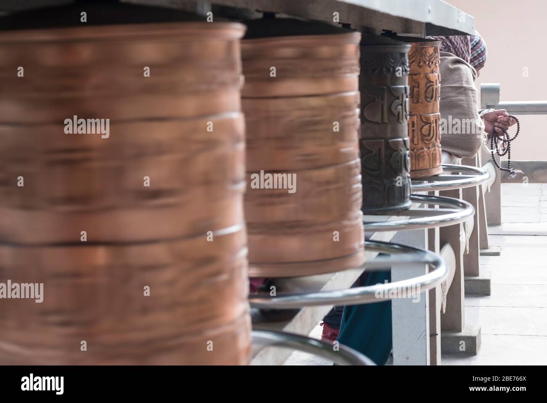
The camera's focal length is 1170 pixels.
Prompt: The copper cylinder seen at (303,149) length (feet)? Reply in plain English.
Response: Around 2.0ft, longest side.

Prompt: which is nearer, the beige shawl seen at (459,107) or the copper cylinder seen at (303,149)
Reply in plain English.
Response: The closer one is the copper cylinder.

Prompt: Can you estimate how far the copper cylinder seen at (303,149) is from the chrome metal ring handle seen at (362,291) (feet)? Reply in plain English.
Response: Somewhere around 1.2ft.

